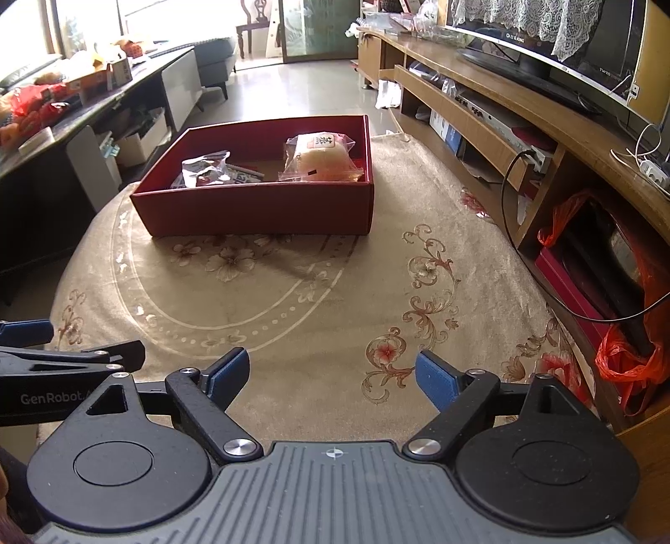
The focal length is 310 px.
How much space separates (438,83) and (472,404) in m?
0.88

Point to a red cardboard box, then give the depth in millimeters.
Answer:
(260, 209), 311 millimeters

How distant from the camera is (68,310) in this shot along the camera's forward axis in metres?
0.28

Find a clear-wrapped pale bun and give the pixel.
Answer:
[320,157]

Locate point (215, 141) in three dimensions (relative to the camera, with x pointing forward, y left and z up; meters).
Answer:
(0.418, 0.183, 0.216)

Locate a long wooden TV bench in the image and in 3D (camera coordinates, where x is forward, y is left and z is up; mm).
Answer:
(524, 109), at (364, -293, 269)

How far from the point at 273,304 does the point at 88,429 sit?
0.777 ft

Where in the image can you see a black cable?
(511, 242)

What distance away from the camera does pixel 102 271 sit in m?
0.32

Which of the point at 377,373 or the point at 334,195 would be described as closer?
the point at 377,373

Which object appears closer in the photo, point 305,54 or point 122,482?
point 122,482

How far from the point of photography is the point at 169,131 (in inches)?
36.70

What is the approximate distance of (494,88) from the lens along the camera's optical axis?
1.385 ft

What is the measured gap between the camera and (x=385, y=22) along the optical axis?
930 mm

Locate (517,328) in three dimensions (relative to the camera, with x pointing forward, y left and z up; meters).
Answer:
(0.259, -0.174, -0.043)

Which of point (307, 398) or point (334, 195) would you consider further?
point (334, 195)

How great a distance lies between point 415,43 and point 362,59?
2.270ft

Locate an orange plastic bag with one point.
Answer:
[632, 360]

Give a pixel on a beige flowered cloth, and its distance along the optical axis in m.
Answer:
(293, 301), 0.287 m

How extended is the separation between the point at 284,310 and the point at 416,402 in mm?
141

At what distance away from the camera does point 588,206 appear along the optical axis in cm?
37.6

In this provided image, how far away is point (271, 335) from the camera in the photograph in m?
0.27

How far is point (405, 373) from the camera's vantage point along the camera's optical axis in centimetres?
24.2
